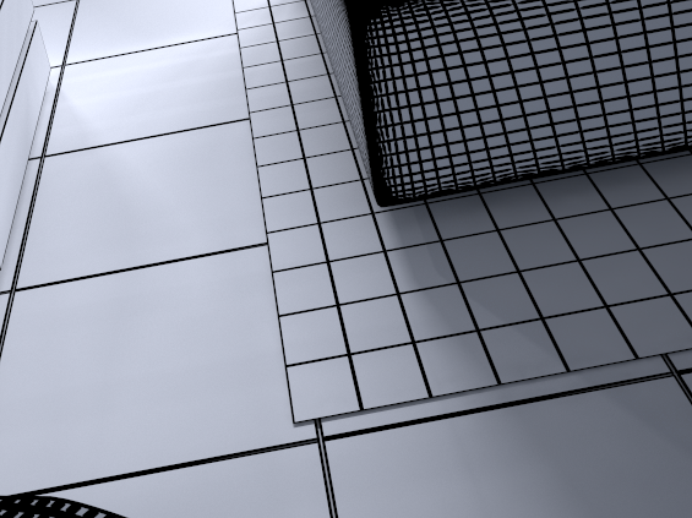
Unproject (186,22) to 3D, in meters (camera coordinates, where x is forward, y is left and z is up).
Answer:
(3.48, 0.52, 0.78)

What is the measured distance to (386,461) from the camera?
182 centimetres

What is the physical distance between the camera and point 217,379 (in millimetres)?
2028

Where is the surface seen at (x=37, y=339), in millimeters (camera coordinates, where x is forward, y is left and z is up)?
(2189, 621, -162)

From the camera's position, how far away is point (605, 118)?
224 cm

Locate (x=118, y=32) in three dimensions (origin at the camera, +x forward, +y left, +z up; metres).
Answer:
(3.49, 0.76, 0.75)

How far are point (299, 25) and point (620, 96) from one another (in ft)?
4.50

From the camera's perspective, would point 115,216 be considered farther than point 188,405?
Yes

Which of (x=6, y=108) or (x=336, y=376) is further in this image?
(x=6, y=108)

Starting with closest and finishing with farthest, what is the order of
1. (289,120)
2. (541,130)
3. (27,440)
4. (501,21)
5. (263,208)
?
1. (27,440)
2. (501,21)
3. (541,130)
4. (263,208)
5. (289,120)

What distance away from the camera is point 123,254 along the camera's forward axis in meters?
2.40

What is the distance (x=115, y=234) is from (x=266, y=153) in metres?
0.44

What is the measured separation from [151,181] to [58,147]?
38cm

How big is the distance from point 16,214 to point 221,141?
55 centimetres

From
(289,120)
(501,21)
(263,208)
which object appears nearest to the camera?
(501,21)

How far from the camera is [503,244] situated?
225 cm

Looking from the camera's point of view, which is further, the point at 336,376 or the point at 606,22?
the point at 606,22

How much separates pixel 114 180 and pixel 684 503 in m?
1.55

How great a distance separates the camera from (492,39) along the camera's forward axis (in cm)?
211

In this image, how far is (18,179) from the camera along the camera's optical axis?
2613mm

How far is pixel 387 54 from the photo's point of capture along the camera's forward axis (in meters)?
2.09

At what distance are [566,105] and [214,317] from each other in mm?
829

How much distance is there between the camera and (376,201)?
2287 millimetres
